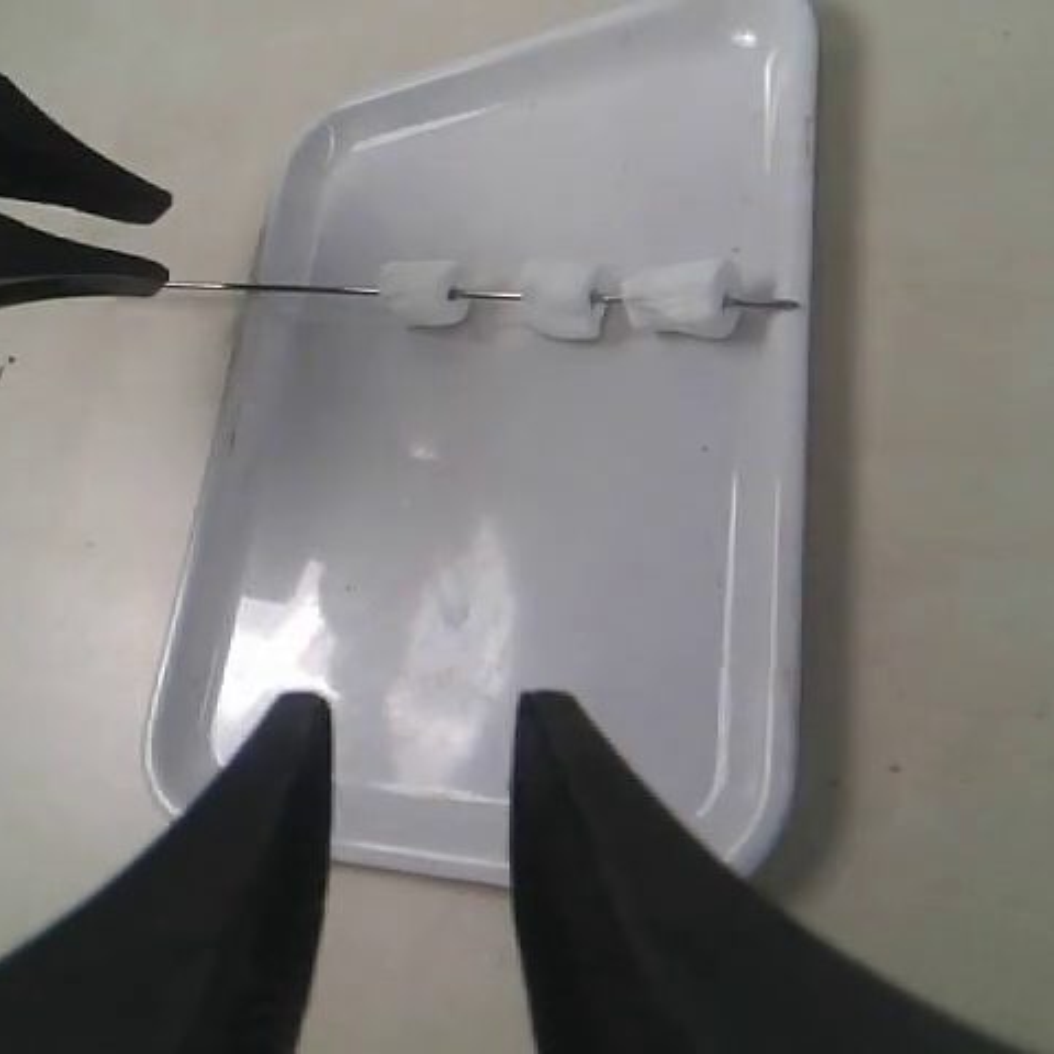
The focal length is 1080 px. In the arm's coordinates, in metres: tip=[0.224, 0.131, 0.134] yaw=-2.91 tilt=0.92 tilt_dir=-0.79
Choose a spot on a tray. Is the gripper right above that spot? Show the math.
Tray: pixel (484, 510)
Where the gripper would land: (798, 850)
Offset right in the picture: about -0.078 m
Offset up in the picture: about 0.093 m
Picture right, in the arm's axes = (cos(yaw), sin(yaw)) = (cos(-2.91), sin(-2.91)) = (-0.973, -0.230)
Picture up, in the arm's axes = (-sin(yaw), cos(yaw)) = (0.230, -0.973)
Move = offset right * picture right + offset up * picture up = -0.078 * (-0.973, -0.230) + 0.093 * (0.230, -0.973) = (0.097, -0.073) m
Goal = tip + move = (0.224, 0.131) + (0.097, -0.073) = (0.321, 0.058) m
Distance to move = sqrt(0.097^2 + (-0.073)^2) = 0.121 m
Lined up (within 0.02 m)? 0.121 >= 0.02, so no
